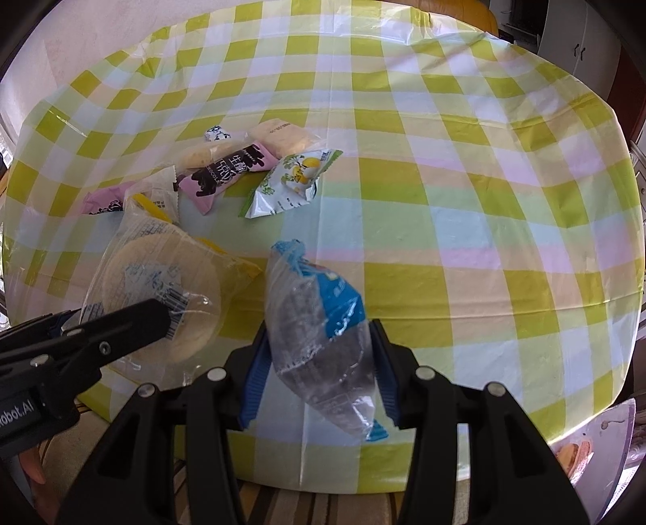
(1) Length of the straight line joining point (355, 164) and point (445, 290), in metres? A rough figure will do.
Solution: 0.13
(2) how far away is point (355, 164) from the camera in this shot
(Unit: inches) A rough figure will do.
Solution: 8
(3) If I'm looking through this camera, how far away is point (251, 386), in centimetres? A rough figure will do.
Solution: 8
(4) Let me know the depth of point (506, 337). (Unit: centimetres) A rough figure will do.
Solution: 13
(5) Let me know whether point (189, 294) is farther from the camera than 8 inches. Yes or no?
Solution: No
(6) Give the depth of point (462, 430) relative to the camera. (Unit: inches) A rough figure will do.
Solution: 4
